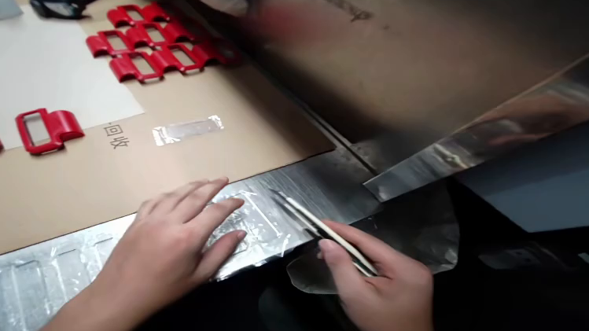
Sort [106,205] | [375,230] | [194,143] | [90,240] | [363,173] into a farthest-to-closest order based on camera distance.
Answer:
[375,230] → [363,173] → [194,143] → [106,205] → [90,240]

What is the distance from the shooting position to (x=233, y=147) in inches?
13.25

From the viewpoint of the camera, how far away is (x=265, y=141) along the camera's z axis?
0.356 m

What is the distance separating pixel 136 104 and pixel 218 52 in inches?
7.60

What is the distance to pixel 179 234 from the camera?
0.166 m

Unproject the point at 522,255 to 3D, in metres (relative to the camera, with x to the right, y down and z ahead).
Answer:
(0.401, 0.222, 0.556)

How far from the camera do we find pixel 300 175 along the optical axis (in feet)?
1.113

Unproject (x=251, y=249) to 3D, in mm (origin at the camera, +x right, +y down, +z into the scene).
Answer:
(-45, 121, 256)

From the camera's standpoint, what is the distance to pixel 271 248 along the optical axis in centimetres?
26.3

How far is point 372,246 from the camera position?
234 millimetres

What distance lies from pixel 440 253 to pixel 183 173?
0.510 m

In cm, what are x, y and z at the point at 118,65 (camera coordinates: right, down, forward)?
(-27.7, -21.4, 36.2)

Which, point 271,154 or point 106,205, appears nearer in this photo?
point 106,205

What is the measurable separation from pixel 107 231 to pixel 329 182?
278 millimetres

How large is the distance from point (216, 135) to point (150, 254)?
0.774 feet

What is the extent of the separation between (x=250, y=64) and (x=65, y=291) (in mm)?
481

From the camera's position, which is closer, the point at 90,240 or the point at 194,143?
the point at 90,240

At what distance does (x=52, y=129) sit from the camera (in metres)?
0.261

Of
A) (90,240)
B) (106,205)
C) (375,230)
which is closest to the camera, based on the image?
(90,240)

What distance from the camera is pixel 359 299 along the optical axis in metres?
0.208

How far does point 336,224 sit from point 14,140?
42.6 centimetres

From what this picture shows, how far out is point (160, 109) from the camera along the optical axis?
34.8cm

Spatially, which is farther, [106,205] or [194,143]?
[194,143]
